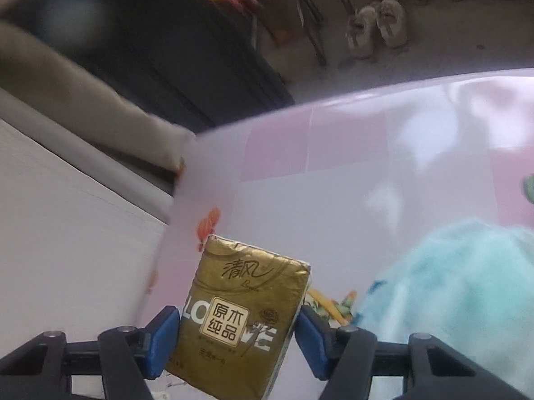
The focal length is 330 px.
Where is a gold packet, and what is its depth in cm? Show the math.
Position in the image: (247, 294)
Endpoints: (184, 305), (288, 341)
Span in pixels = √((288 - 184)² + (341 - 305)²) = 110 px
Real span ≈ 4.0 cm
Depth = focal length · real span / span in pixels = 330 · 4.0 / 110 = 12.0 cm
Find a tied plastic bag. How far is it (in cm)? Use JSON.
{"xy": [507, 296], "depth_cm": 14.5}
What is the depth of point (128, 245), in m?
0.467
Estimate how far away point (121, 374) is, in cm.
6.9
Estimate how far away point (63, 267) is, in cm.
39.4
